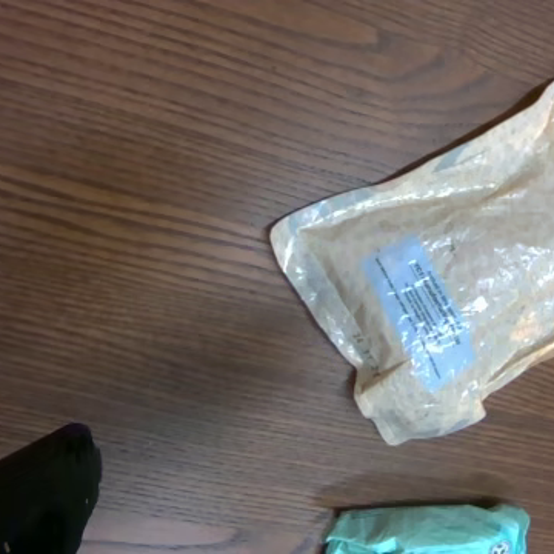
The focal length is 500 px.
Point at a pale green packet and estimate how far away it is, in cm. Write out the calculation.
Location: (436, 530)
Edge pixels: (333, 529), (527, 529)
Span in pixels = 527 − 333 = 194 px
Actual span ≈ 11.2 cm
Depth = focal length × actual span ÷ span in pixels = 500 × 11.2 ÷ 194 = 28.9 cm
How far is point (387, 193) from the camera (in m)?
0.268
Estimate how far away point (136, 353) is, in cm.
25.6
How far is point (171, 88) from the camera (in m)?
0.253
